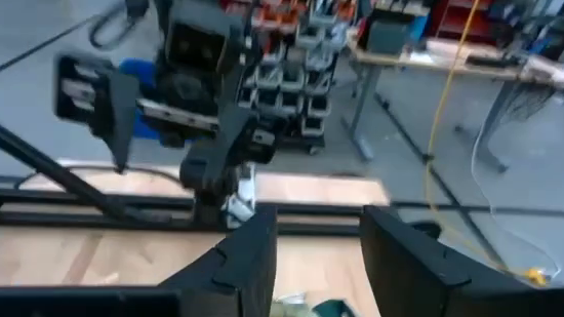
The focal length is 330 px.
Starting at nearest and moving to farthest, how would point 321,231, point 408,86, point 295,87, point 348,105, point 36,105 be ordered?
point 321,231, point 295,87, point 36,105, point 348,105, point 408,86

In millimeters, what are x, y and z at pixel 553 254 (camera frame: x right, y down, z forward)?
(1625, 578, 1940)

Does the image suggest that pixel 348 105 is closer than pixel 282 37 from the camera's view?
No

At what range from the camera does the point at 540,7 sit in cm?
437.6

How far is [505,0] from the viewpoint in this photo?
14.309 ft

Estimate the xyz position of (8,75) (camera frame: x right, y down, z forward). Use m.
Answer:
(-2.198, -0.667, 2.650)

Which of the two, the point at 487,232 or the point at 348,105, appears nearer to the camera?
the point at 487,232

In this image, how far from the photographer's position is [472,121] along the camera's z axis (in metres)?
3.407

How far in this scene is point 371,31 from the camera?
6.457 feet

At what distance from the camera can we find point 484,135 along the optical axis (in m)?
2.796

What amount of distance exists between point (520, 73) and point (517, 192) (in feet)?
2.872

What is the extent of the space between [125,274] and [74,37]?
3839 millimetres

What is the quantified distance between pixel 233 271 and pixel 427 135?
10.630 feet

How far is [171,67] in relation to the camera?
0.893 ft

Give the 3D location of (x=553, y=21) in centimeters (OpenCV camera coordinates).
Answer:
(342.4, -173.4, 412.4)

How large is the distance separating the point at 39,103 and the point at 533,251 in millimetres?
3417

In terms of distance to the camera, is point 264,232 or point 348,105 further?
point 348,105

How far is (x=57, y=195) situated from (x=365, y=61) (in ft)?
5.943

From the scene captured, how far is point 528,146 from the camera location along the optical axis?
3.127 meters

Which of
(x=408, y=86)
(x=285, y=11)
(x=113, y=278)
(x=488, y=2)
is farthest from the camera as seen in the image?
(x=488, y=2)

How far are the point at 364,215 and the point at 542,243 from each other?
2534 mm

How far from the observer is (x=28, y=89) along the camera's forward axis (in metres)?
2.514

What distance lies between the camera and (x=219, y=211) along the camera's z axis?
579 mm
